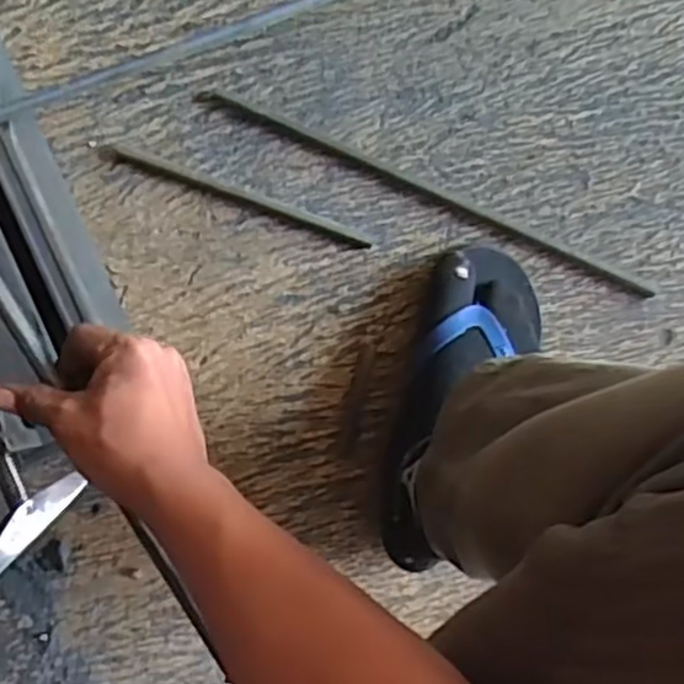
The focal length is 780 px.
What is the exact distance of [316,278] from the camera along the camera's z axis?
645mm

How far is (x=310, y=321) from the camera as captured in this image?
25.33 inches

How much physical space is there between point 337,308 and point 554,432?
1.090 ft

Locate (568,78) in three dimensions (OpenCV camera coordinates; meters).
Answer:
(0.195, -0.227, 0.668)

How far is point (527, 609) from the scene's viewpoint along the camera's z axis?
27.0 cm

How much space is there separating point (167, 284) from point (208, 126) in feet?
0.450

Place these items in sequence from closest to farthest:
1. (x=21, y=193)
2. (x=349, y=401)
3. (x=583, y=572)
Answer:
(x=583, y=572) < (x=21, y=193) < (x=349, y=401)

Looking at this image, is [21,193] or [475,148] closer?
[21,193]

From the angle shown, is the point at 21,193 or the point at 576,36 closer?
the point at 21,193

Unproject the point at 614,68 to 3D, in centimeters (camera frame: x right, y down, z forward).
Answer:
(23.6, -23.7, 67.3)

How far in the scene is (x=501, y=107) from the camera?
0.663 metres

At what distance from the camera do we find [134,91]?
648 mm

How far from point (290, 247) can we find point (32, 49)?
26.7 cm

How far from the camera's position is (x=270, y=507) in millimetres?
631

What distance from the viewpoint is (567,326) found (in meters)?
0.657

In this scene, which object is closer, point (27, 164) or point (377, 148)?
point (27, 164)

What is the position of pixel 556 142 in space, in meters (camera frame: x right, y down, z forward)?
(0.184, -0.171, 0.666)

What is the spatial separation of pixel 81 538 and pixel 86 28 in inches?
16.44

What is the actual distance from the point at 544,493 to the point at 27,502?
35.8 cm

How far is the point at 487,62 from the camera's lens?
2.181ft

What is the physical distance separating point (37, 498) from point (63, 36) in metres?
0.381

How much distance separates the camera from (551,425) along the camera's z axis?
1.114ft

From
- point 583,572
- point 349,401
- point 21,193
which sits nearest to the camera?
point 583,572
